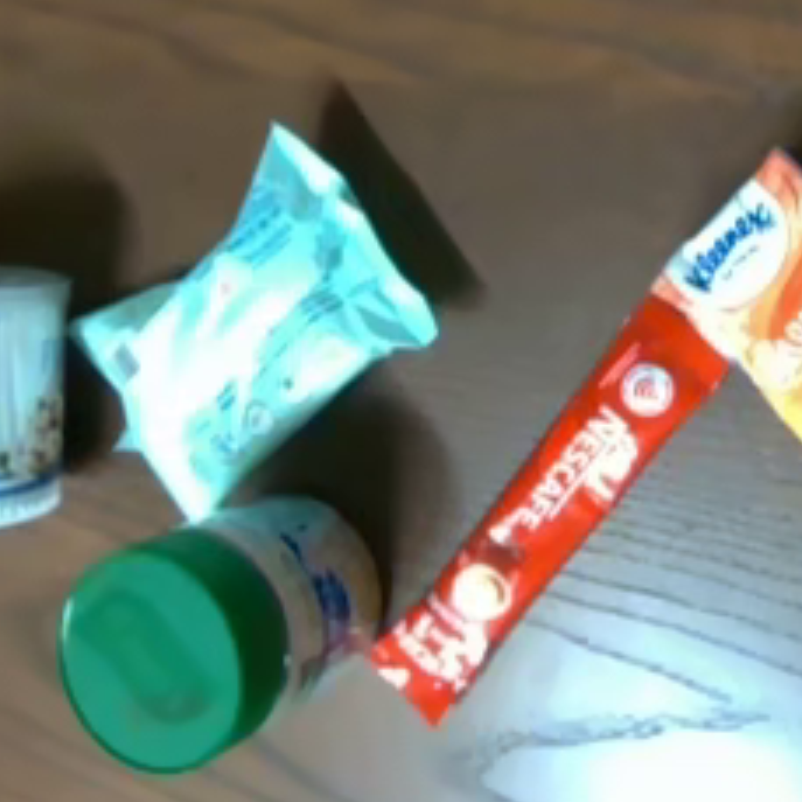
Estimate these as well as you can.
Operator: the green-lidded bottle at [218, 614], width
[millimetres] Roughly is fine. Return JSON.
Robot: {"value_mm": 59}
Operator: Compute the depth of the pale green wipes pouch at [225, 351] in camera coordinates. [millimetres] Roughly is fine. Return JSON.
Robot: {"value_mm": 366}
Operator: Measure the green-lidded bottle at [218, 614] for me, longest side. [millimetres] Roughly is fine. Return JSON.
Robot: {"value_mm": 97}
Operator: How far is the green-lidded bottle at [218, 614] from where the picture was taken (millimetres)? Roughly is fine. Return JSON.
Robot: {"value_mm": 310}
